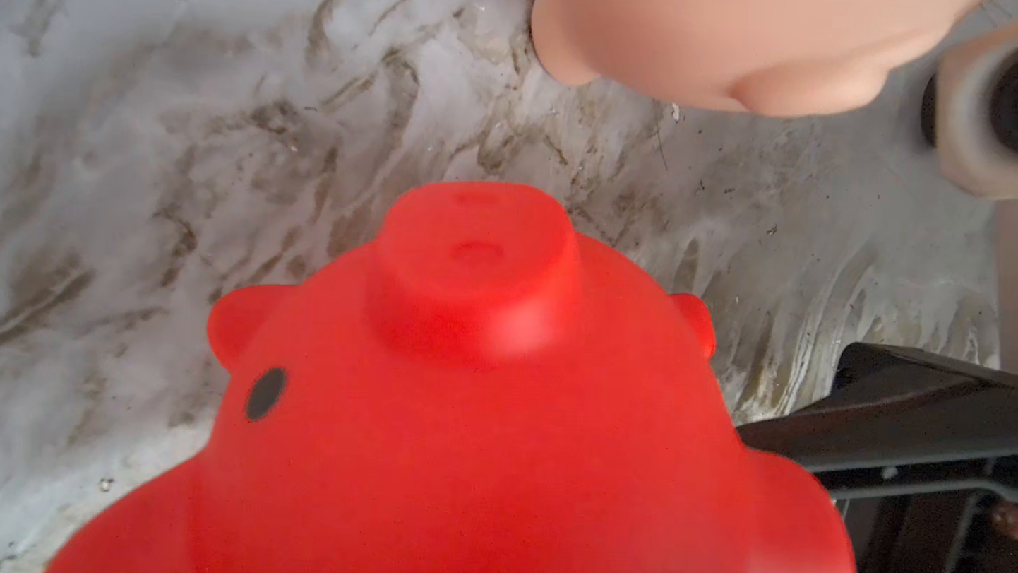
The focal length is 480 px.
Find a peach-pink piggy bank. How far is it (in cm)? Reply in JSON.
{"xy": [759, 13], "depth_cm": 8.5}
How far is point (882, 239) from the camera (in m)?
0.205
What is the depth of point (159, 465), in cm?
13.4
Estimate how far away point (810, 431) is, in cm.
10.8
